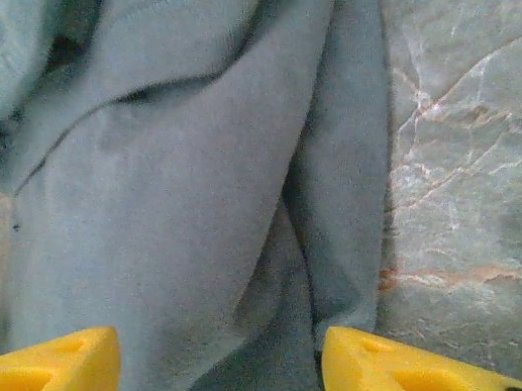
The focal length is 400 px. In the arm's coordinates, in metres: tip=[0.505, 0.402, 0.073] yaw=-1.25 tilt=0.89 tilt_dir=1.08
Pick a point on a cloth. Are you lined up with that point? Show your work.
Cloth: pixel (177, 114)
Where the gripper would land if lowered straight down: (293, 326)
Error right in the picture ≈ -0.022 m
Error up in the picture ≈ 0.063 m
Picture right, in the arm's axes = (cos(yaw), sin(yaw)) = (cos(-1.25), sin(-1.25)) = (0.315, -0.949)
Picture up, in the arm's axes = (-sin(yaw), cos(yaw)) = (0.949, 0.315)
Move = error right × picture right + error up × picture up = -0.022 × (0.315, -0.949) + 0.063 × (0.949, 0.315) = (0.053, 0.041) m
Target = tip + move = (0.505, 0.402) + (0.053, 0.041) = (0.558, 0.443) m
Length of the move = √(0.053² + 0.041²) = 0.067 m
Lined up (within 0.02 m)? 0.067 ≥ 0.02, so no
